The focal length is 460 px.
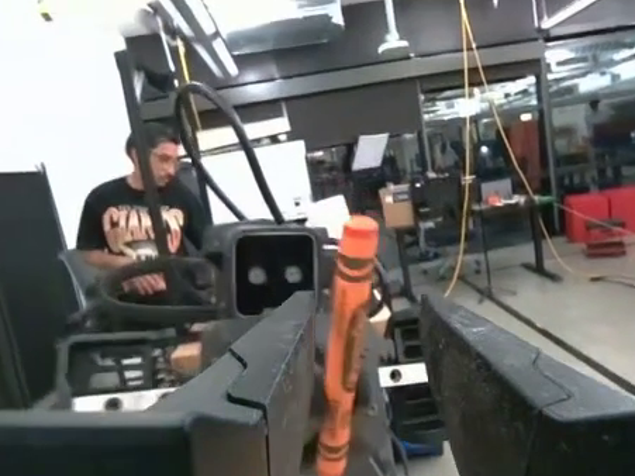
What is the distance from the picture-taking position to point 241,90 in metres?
4.820

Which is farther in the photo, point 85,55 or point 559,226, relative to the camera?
point 559,226

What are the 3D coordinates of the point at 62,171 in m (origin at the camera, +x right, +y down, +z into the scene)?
(-2.048, -0.539, 3.743)

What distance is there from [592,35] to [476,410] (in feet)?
19.400

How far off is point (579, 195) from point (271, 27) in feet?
11.933

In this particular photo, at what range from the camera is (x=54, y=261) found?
368.0 cm

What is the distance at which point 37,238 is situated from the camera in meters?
3.589

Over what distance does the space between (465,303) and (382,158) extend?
1.744 metres

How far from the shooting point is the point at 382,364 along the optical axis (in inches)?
8.29

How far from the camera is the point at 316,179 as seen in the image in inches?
192.65

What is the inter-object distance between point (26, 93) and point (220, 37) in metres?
1.553

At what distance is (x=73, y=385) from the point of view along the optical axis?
18.0 centimetres

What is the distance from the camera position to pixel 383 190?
4.242m

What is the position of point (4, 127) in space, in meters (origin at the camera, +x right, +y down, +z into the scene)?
(-2.315, -0.820, 3.453)

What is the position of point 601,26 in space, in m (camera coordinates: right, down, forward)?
(3.013, -2.242, 4.693)

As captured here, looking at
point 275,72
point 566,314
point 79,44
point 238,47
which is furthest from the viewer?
point 275,72

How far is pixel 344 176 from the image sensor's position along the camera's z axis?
4.883 m

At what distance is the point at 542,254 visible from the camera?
180.19 inches

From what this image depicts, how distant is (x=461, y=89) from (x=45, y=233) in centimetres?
411.6

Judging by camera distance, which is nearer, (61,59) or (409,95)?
(61,59)

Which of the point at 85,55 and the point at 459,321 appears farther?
the point at 85,55

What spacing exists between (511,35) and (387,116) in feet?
5.012

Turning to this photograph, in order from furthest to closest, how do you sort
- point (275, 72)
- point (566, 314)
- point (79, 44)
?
point (275, 72) → point (79, 44) → point (566, 314)
